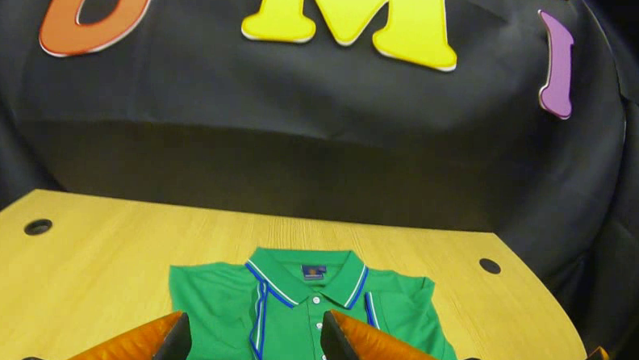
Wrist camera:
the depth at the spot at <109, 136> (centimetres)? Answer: about 30.3 centimetres
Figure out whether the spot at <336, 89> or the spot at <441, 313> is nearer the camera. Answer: the spot at <441, 313>
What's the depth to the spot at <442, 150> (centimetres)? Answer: about 39.5 centimetres
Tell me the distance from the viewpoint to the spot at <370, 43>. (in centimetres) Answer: about 32.4 centimetres
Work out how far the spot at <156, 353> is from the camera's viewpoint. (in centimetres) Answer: about 6.7 centimetres
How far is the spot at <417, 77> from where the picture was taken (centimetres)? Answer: about 34.0 centimetres
